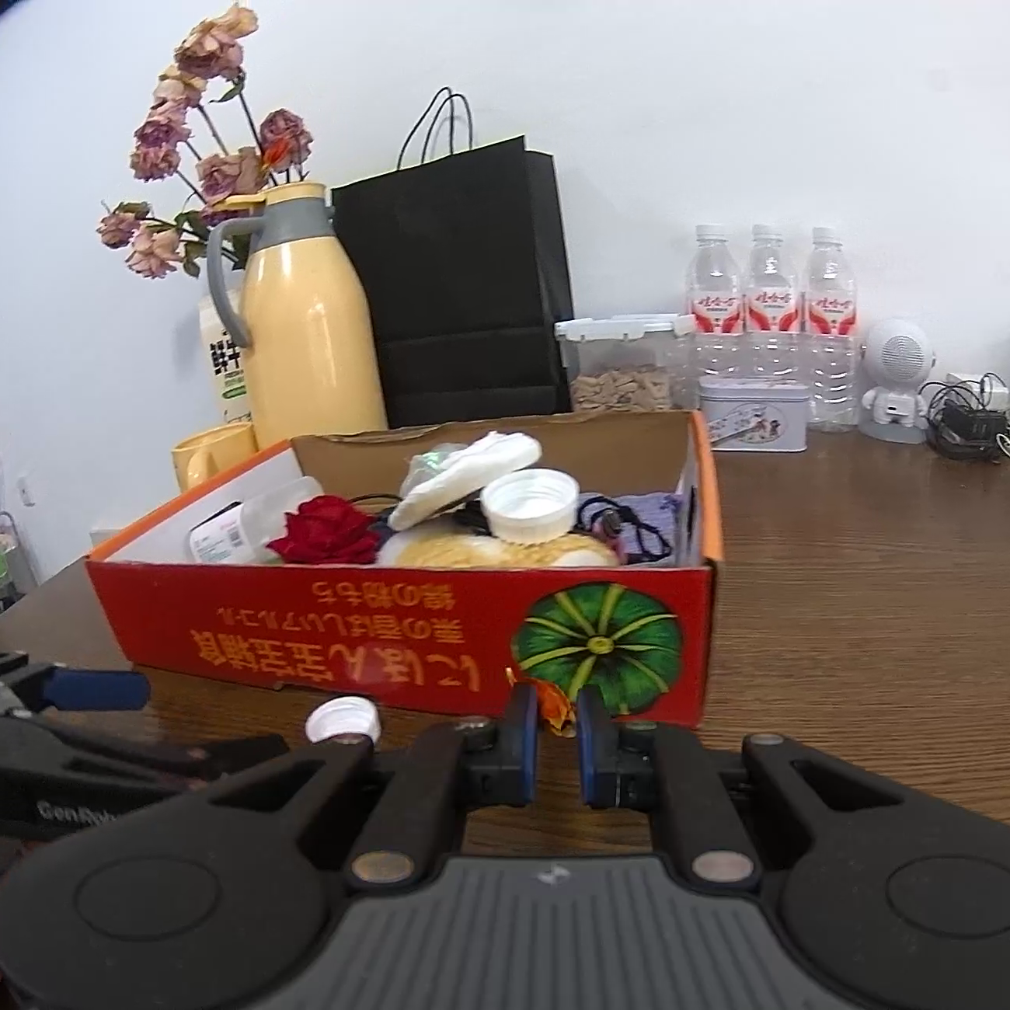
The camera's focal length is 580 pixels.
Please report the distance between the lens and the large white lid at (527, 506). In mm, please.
237 millimeters
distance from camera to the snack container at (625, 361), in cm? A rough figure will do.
51 centimeters
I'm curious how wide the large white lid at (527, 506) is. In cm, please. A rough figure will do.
4 centimeters
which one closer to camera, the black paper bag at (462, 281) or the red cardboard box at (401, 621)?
The red cardboard box
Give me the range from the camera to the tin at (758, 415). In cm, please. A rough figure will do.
50 centimeters
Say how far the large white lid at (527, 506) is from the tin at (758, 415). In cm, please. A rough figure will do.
35 centimeters
